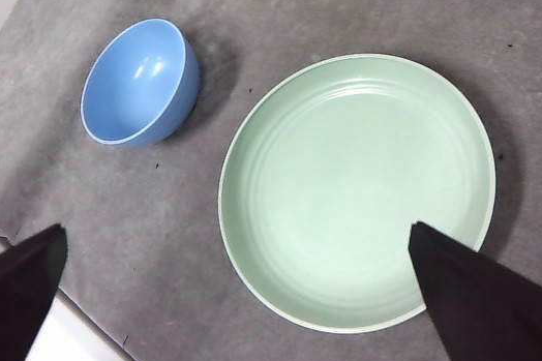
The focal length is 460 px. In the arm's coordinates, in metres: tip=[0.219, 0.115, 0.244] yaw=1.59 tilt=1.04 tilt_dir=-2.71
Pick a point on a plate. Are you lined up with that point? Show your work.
Plate: at (356, 190)
Going straight down, the gripper lands at: (444, 336)
Error right in the image: about -0.037 m
Error up in the image: about 0.098 m
Image right, in the arm's axes = (cos(yaw), sin(yaw)) = (cos(1.59), sin(1.59)) = (-0.019, 1.000)
Image up, in the arm's axes = (-sin(yaw), cos(yaw)) = (-1.000, -0.019)
Move = error right * image right + error up * image up = -0.037 * (-0.019, 1.000) + 0.098 * (-1.000, -0.019) = (-0.097, -0.039) m
Goal = tip + move = (0.219, 0.115) + (-0.097, -0.039) = (0.122, 0.076) m
Length of the move = sqrt((-0.097)^2 + (-0.039)^2) = 0.105 m
Lined up (within 0.02 m)? 0.105 >= 0.02, so no
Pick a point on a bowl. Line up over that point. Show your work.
Bowl: at (139, 82)
Going straight down, the gripper lands at: (444, 336)
Error right in the image: about -0.254 m
Error up in the image: about 0.264 m
Image right, in the arm's axes = (cos(yaw), sin(yaw)) = (cos(1.59), sin(1.59)) = (-0.019, 1.000)
Image up, in the arm's axes = (-sin(yaw), cos(yaw)) = (-1.000, -0.019)
Move = error right * image right + error up * image up = -0.254 * (-0.019, 1.000) + 0.264 * (-1.000, -0.019) = (-0.259, -0.259) m
Goal = tip + move = (0.219, 0.115) + (-0.259, -0.259) = (-0.040, -0.144) m
Length of the move = sqrt((-0.259)^2 + (-0.259)^2) = 0.366 m
Lined up before the move (within 0.02 m)? 0.366 >= 0.02, so no
